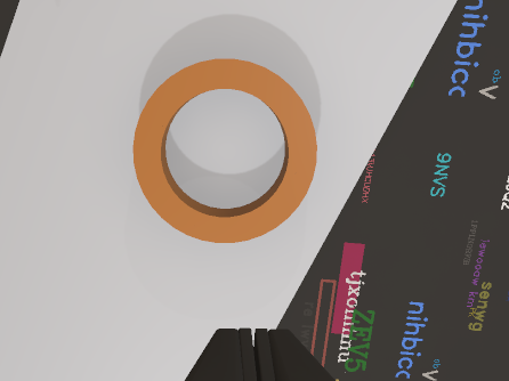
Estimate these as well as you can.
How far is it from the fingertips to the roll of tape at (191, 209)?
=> 231 millimetres
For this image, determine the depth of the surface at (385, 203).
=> 353 millimetres
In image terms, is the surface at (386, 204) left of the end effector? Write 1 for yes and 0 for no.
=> 0
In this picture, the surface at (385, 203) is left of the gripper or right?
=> right
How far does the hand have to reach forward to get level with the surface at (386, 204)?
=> 234 millimetres
